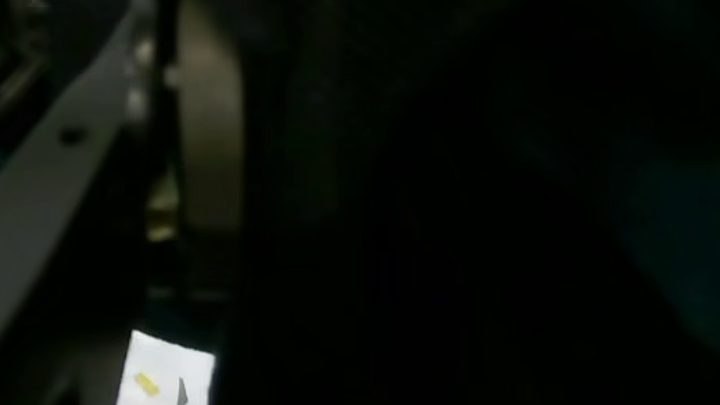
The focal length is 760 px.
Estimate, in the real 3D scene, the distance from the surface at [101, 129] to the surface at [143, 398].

Best guess: 6.8 inches.

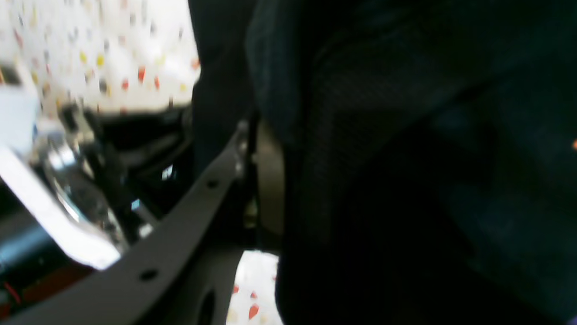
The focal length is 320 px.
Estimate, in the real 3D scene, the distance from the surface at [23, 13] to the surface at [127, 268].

Best guess: 16.2 inches.

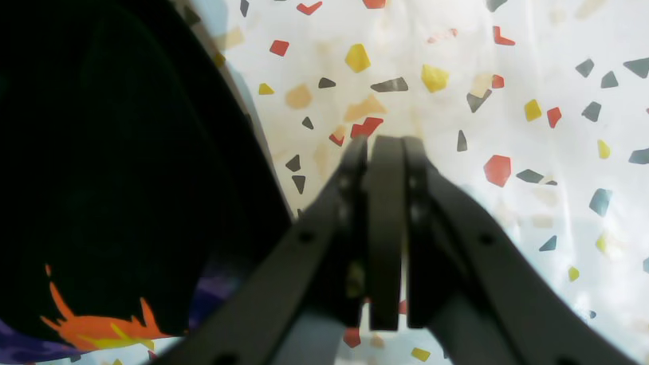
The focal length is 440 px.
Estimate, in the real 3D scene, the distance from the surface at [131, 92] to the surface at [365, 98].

Best guess: 4.8 inches.

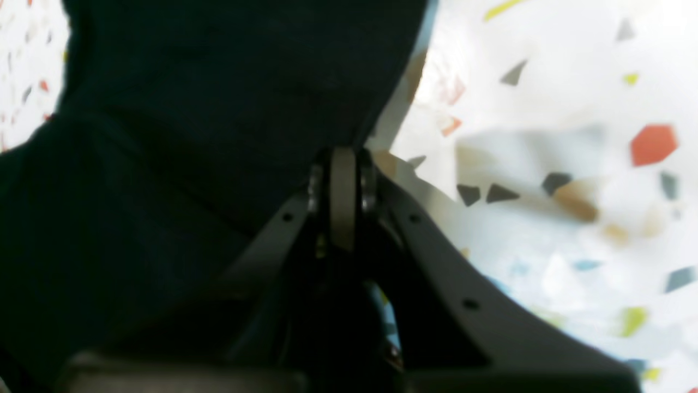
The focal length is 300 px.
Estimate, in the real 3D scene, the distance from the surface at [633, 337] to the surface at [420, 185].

Best guess: 3.7 inches.

